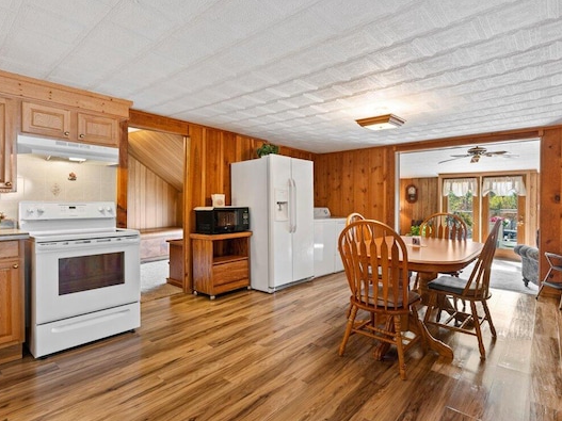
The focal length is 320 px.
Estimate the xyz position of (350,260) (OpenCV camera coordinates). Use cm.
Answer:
(53, 38, 240)

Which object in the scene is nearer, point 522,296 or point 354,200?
point 522,296

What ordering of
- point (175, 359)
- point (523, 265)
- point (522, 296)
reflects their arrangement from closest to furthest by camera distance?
point (175, 359)
point (522, 296)
point (523, 265)

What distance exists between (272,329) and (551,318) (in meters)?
2.84

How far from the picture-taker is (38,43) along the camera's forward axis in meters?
2.14

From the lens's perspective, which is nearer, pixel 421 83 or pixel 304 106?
pixel 421 83

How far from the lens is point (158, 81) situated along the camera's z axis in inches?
109

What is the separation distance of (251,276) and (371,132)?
105 inches

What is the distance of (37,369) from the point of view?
2319mm

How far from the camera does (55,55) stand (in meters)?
2.32

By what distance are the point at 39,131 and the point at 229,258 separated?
241cm

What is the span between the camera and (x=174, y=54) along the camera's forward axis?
2.26 m

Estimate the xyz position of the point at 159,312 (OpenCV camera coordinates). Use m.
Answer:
(-1.29, 1.09, 3.46)

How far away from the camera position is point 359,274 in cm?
233

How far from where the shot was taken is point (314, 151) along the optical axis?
6.38 metres

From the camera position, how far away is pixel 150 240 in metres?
6.73

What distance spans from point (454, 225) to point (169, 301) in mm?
3466

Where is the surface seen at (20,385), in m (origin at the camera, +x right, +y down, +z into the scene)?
(-1.67, 1.12, 2.12)

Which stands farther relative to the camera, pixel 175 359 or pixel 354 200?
pixel 354 200

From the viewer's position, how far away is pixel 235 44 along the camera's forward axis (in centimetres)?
208

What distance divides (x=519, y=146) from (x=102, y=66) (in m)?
5.88

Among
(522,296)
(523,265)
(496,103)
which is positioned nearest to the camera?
(496,103)

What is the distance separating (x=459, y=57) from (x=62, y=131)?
3323mm
